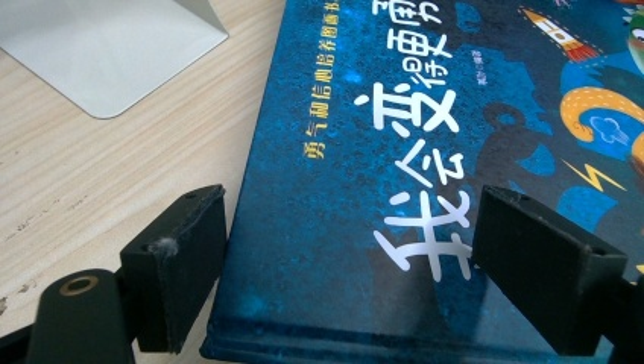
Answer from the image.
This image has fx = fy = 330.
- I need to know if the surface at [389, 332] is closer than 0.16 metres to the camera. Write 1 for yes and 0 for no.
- 1
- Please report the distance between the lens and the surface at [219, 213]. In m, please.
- 0.087 metres
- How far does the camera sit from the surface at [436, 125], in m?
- 0.120 metres
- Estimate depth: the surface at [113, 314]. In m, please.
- 0.052 metres
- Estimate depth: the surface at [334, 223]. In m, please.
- 0.097 metres
